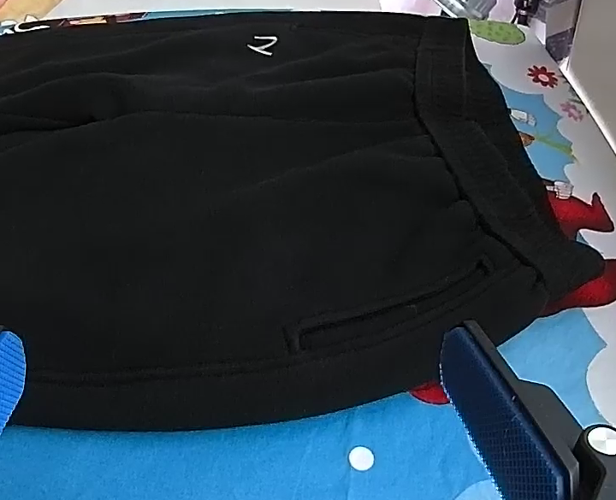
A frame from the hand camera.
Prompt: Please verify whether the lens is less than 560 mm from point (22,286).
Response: Yes.

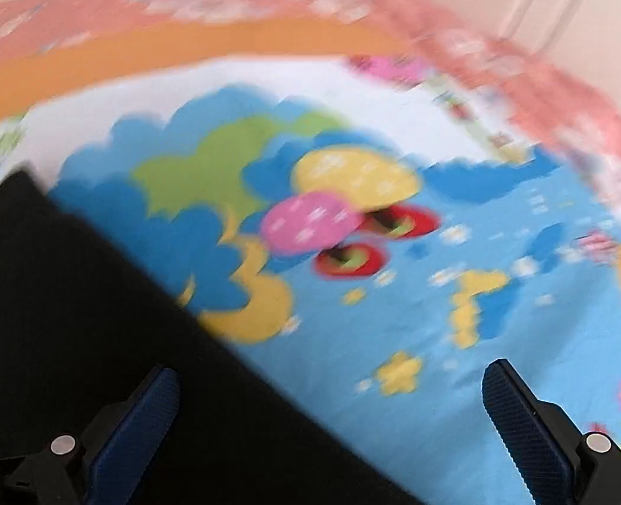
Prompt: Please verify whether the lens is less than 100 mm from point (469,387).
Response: No.

